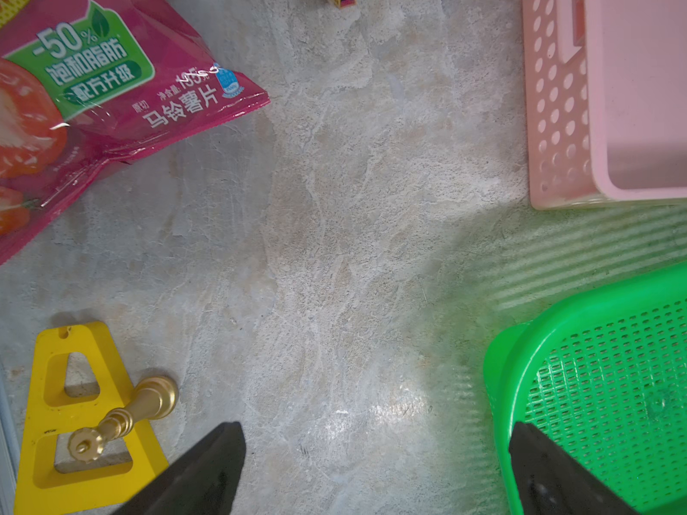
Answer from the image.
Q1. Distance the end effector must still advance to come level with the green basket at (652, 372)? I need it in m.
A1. 0.120 m

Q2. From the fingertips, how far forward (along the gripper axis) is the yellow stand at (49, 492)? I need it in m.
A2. 0.050 m

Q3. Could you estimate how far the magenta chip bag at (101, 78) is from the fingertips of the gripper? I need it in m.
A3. 0.222 m

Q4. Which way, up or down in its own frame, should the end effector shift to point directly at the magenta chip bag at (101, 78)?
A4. up

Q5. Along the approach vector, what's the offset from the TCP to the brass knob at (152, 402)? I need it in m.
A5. 0.079 m

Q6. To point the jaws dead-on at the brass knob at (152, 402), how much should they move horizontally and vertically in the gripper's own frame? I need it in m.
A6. left 0.160 m, down 0.084 m

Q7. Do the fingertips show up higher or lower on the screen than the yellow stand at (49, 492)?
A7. higher

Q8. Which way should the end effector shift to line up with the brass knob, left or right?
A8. left

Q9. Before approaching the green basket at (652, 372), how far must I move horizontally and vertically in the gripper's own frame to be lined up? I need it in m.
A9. right 0.234 m, down 0.099 m

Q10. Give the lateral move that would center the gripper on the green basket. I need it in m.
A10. right 0.234 m

